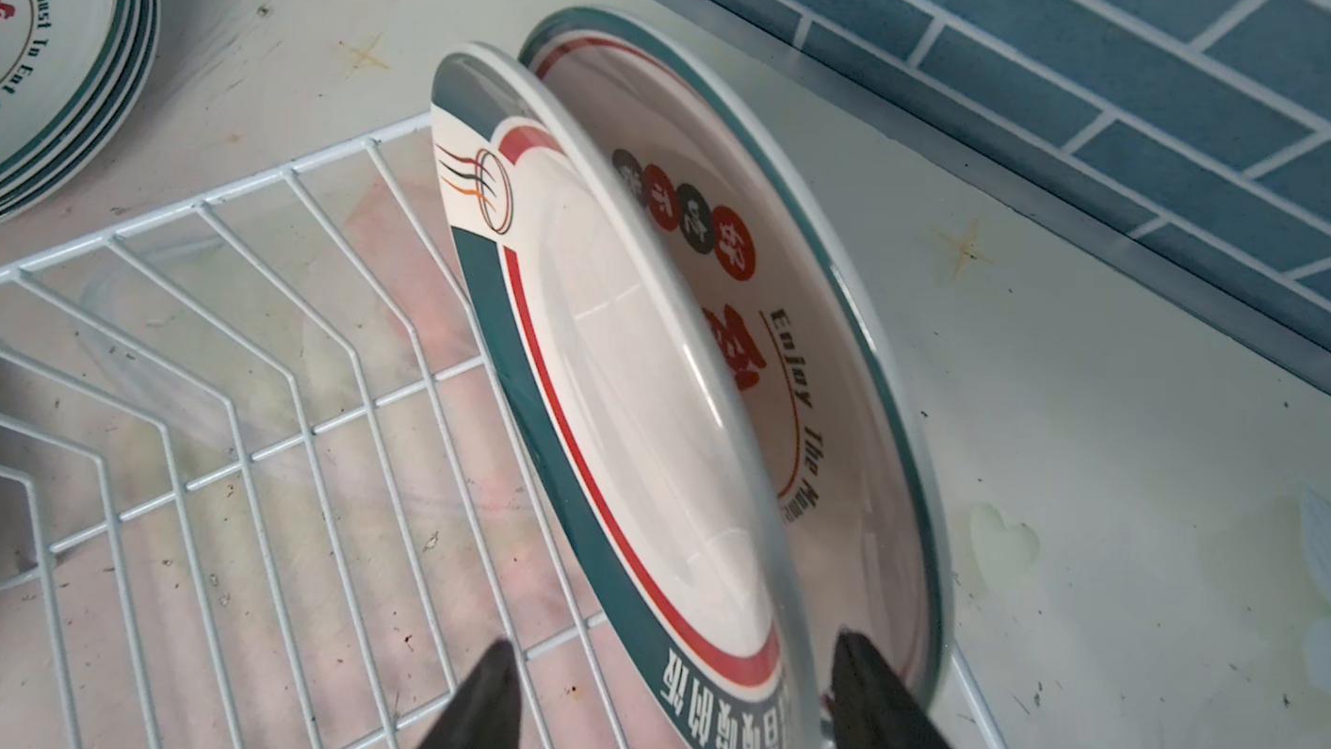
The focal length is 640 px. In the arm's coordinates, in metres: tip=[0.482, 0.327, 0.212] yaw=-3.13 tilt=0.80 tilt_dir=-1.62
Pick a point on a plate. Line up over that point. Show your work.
Plate: at (706, 176)
Where the gripper would land: (637, 598)
Gap right in the picture ≈ 0.011 m
Gap up in the picture ≈ 0.087 m
Picture right, in the arm's axes = (cos(yaw), sin(yaw)) = (cos(-3.13), sin(-3.13)) = (-1.000, -0.012)
Picture up, in the arm's axes = (-sin(yaw), cos(yaw)) = (0.012, -1.000)
Move = gap right · picture right + gap up · picture up = 0.011 · (-1.000, -0.012) + 0.087 · (0.012, -1.000) = (-0.010, -0.087) m
New position = tip + move = (0.482, 0.327) + (-0.010, -0.087) = (0.472, 0.240) m
Distance to move = √((-0.010)² + (-0.087)²) = 0.088 m
Lined up to begin with (within 0.02 m)? 0.088 ≥ 0.02, so no
